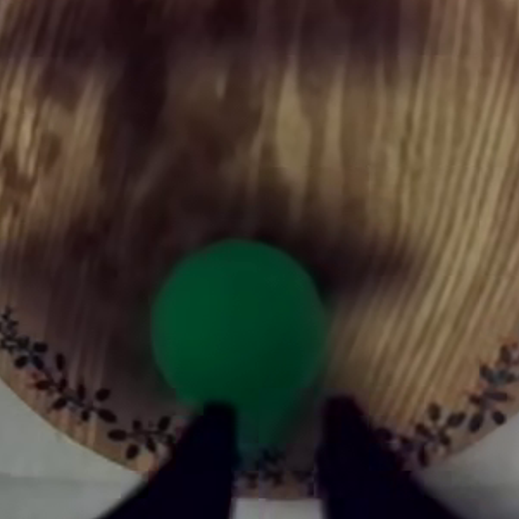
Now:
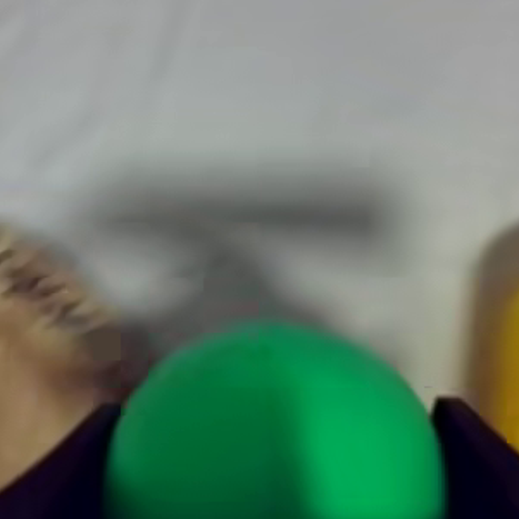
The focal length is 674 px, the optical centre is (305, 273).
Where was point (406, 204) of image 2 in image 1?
out of view
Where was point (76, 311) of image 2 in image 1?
out of view
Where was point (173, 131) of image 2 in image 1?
out of view
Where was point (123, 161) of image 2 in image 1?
out of view
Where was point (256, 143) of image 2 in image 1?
out of view
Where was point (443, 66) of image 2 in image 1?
out of view
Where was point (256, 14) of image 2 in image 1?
out of view
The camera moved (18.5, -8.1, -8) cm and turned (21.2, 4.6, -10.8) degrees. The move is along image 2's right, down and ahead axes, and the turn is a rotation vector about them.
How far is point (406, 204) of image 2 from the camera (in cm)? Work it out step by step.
Same point in image 1: out of view, so can't triangulate
Estimated depth ≈ 37.5 cm
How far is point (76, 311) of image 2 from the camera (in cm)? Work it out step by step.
Same point in image 1: out of view, so can't triangulate
Estimated depth ≈ 34.2 cm
